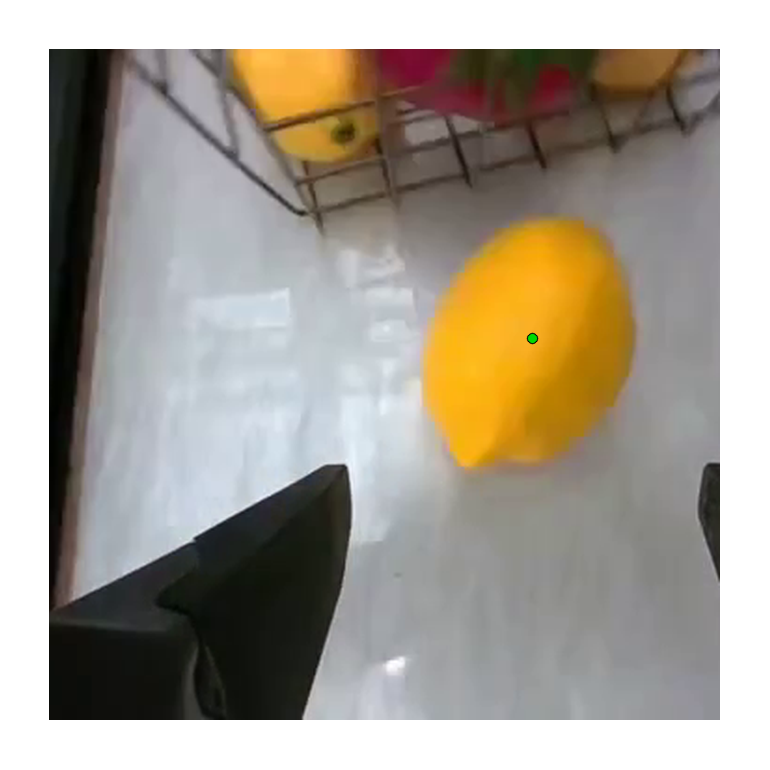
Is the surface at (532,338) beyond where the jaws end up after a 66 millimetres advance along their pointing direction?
no
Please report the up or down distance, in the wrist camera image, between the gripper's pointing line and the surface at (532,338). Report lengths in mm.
Shift 19 millimetres up to line up.
